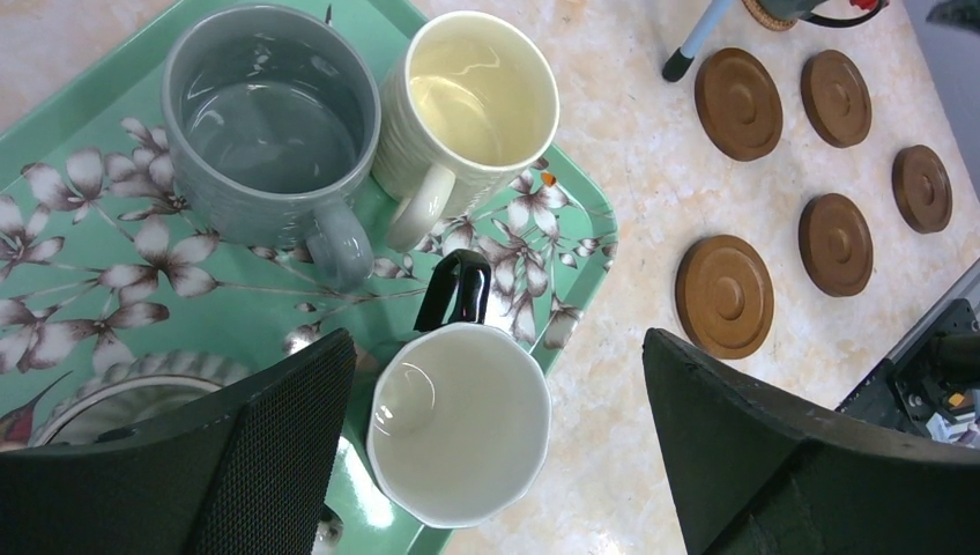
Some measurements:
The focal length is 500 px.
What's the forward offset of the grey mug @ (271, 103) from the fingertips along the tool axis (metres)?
0.184
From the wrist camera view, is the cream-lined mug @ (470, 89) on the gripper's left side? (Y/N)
Y
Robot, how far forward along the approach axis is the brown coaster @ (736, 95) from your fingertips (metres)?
0.361
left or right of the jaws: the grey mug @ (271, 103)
left
